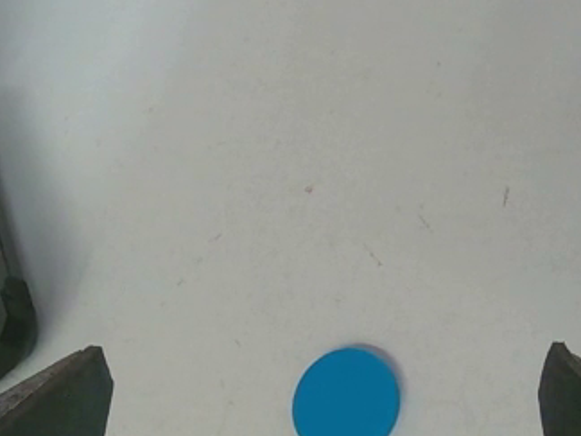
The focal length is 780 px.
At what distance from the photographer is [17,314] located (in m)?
0.434

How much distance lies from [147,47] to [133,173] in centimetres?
10.0

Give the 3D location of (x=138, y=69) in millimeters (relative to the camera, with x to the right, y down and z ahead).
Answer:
(-99, -97, 524)

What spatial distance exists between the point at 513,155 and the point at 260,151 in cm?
14.3

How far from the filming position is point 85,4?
0.594 m

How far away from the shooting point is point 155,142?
1.579 ft

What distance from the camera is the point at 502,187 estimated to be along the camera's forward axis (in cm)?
35.0

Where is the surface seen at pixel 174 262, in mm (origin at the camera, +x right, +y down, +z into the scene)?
(-63, 25, 428)

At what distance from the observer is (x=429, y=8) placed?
42.2cm

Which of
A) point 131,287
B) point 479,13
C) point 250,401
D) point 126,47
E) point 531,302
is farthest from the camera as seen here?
point 126,47

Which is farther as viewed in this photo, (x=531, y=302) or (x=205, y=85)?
(x=205, y=85)

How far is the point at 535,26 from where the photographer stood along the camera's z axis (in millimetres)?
383

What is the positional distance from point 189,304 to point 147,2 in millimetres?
246

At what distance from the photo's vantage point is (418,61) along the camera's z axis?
408 millimetres

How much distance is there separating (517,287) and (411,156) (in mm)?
92

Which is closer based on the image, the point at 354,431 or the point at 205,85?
the point at 354,431

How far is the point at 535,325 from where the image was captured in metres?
0.312

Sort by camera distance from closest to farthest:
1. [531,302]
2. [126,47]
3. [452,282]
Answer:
[531,302] → [452,282] → [126,47]

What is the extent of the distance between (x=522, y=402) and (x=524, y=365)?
0.016 metres

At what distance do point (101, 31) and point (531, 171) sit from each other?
34.6cm

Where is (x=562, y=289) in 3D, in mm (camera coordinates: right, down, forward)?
(113, 30, 313)

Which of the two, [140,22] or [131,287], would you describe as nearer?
[131,287]

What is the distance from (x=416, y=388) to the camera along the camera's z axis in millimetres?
325
